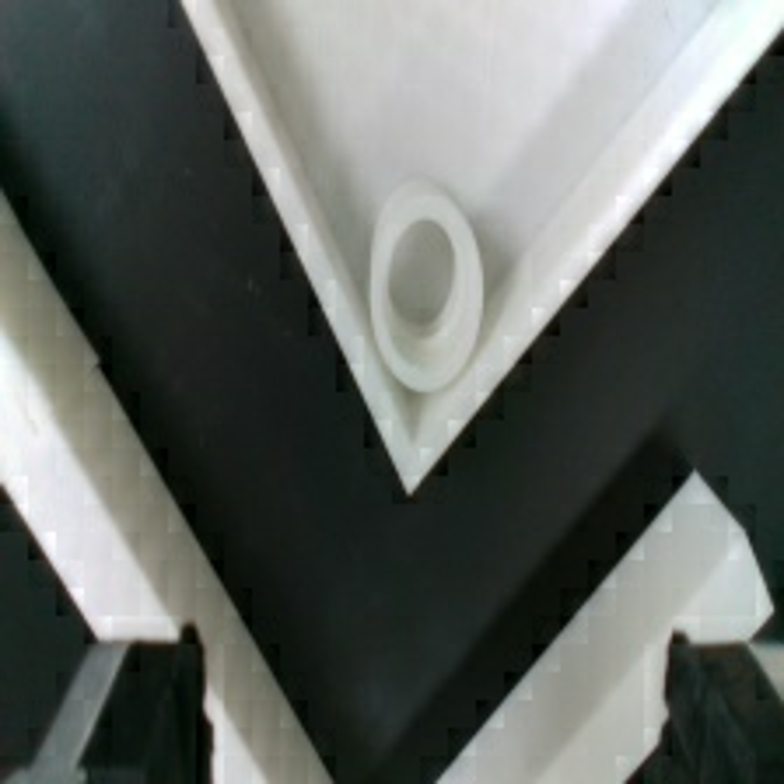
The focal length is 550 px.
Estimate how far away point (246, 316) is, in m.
0.186
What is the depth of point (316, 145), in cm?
17.4
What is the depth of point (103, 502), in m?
0.169
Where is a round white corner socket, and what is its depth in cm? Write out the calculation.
Location: (421, 358)
Edges: (372, 285), (481, 285)
Size in pixels = 481 − 372 = 109 px
Real size ≈ 3.1 cm
Depth = focal length × real size ÷ size in pixels = 550 × 3.1 ÷ 109 = 15.6 cm
